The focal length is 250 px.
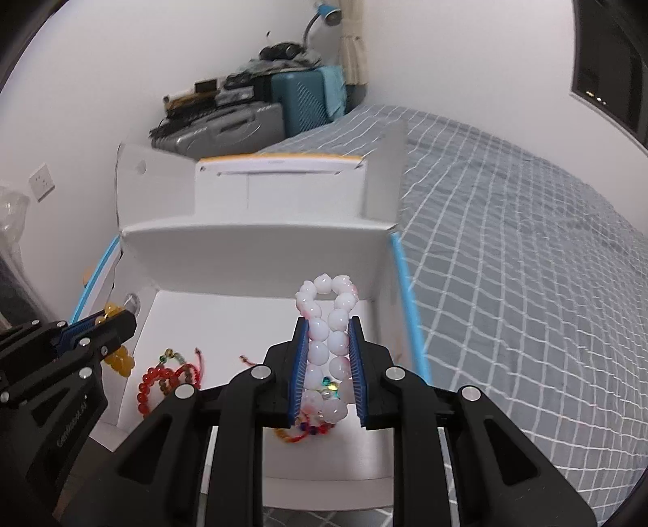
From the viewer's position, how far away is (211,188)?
0.448 m

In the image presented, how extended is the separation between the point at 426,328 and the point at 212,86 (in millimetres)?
938

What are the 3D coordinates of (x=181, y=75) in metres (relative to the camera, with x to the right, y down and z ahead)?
(-0.549, -0.695, 0.592)

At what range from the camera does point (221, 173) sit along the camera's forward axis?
1.449 feet

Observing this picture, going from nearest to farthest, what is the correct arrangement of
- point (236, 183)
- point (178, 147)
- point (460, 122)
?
point (236, 183) → point (178, 147) → point (460, 122)

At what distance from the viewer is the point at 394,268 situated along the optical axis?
0.228m

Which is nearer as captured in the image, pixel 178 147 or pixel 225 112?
pixel 178 147

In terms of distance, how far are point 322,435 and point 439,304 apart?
228mm

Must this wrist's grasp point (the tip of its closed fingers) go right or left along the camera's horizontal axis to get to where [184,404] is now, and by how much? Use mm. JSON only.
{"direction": "left", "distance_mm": 46}

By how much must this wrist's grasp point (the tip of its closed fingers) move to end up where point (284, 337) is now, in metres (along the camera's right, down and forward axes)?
(-0.057, 0.051, 0.161)

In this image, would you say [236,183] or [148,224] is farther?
[236,183]

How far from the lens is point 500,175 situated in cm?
67.1

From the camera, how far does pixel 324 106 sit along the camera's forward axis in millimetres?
921

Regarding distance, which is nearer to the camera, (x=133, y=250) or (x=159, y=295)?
(x=133, y=250)

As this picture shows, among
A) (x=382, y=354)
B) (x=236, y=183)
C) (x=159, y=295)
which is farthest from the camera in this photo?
(x=236, y=183)

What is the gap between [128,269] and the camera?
25.7 cm

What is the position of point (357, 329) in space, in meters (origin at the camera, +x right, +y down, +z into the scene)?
(0.012, 0.029, 0.108)

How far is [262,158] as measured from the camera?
0.439 meters

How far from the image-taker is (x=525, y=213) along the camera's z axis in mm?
547

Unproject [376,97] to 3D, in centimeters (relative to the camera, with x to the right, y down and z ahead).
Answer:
(22.6, -83.5, 103.5)

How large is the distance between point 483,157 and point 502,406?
0.839 m

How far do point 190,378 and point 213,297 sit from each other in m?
0.122

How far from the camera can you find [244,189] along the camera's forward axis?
0.452 metres

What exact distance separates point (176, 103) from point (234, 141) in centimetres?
27.1

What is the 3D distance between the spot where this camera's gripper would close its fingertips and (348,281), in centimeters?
2.9

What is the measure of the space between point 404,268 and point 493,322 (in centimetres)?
20.9

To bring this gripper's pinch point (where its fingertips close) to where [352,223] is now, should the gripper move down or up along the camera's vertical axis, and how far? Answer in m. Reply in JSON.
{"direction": "up", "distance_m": 0.078}
